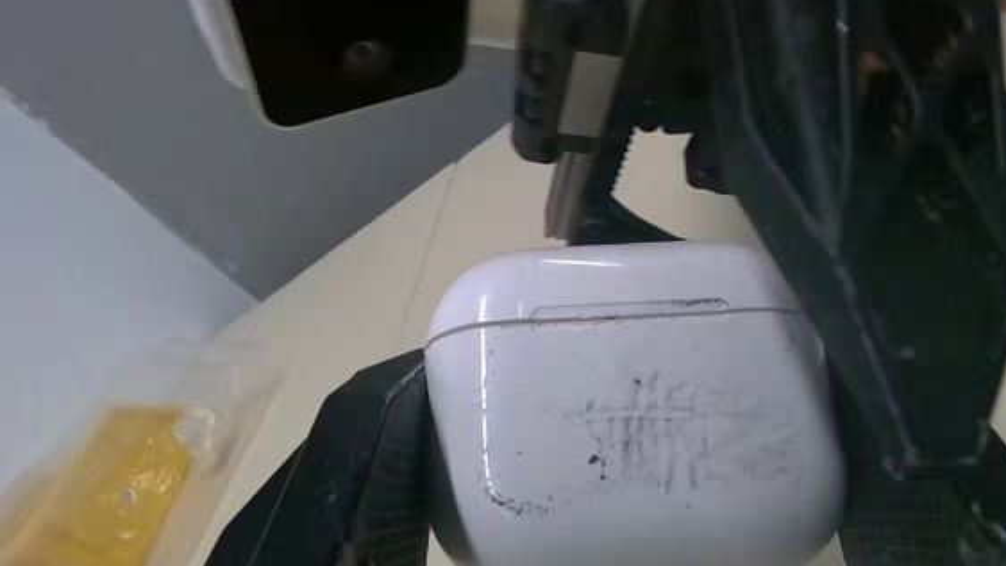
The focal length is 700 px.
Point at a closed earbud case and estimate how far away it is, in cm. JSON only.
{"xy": [633, 416], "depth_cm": 7.7}
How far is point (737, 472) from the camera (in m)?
0.076
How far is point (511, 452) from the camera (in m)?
0.076
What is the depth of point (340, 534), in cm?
6.2
